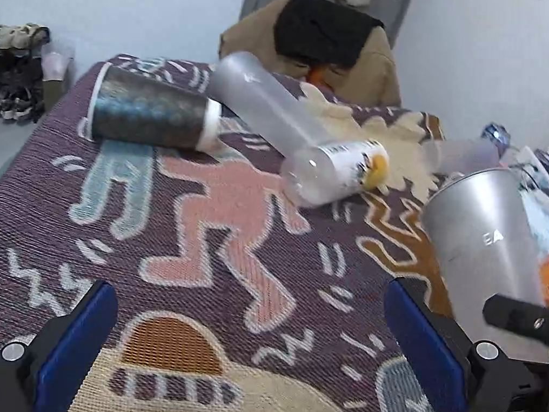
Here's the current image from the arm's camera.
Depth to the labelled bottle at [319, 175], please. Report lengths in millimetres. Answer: ~324 mm
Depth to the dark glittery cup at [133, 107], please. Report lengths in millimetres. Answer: ~316 mm
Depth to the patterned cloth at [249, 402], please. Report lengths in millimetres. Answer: ~183 mm
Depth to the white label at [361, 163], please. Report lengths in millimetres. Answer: ~346 mm
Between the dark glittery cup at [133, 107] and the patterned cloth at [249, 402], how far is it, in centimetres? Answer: ~28.3 cm
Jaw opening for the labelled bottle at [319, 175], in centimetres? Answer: ~6.0 cm
